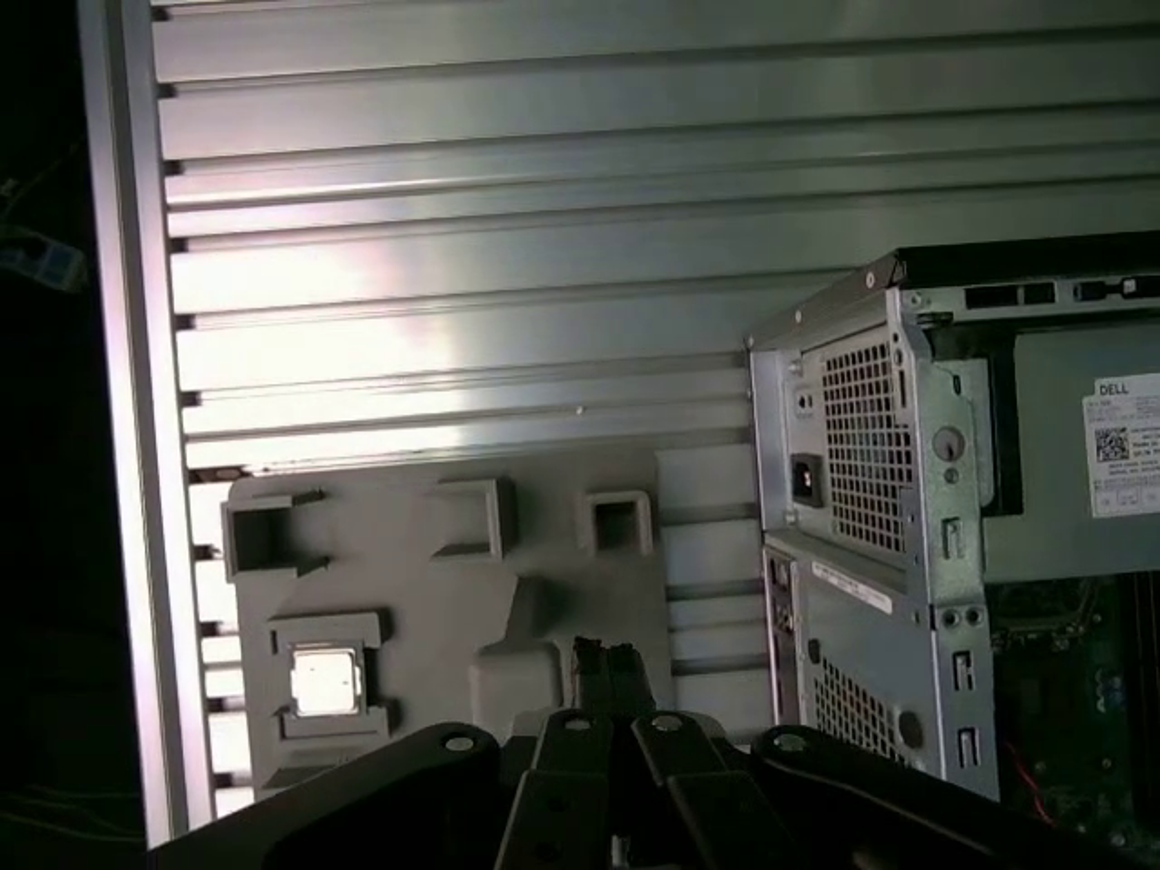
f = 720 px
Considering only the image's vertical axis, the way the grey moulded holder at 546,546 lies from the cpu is up.
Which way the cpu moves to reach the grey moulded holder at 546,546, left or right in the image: right.
